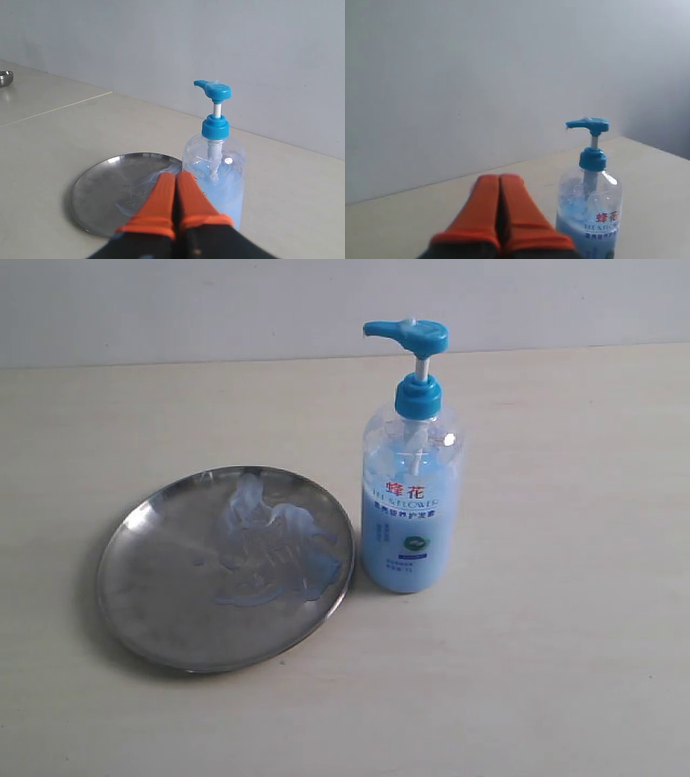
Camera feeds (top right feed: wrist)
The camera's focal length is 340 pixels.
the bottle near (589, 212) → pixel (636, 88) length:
82 centimeters
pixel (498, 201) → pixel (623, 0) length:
106 centimeters
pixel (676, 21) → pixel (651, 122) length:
37 centimeters
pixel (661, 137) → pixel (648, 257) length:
86 centimeters
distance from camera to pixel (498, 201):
10 centimeters
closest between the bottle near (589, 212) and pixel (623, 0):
The bottle near (589, 212)
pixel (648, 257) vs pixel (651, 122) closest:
Pixel (648, 257)
